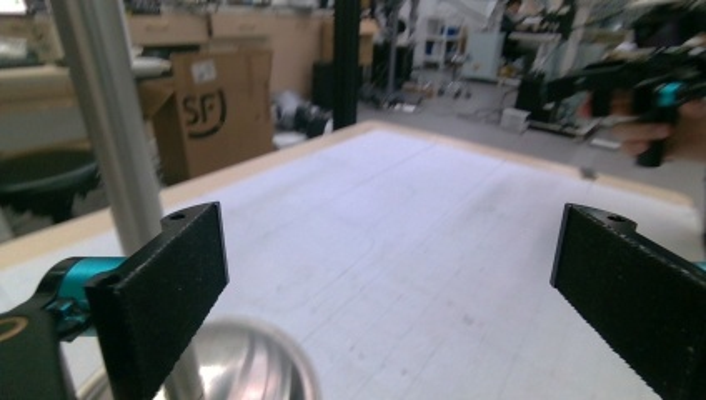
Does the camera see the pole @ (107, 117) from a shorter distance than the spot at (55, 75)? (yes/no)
Yes.

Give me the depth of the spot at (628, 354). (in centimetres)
7.2 cm.

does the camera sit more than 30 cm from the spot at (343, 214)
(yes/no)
Yes.

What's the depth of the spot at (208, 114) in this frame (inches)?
64.3 in.

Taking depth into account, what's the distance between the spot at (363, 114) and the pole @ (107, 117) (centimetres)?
322.6 cm.

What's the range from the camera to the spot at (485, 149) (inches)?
27.3 in.

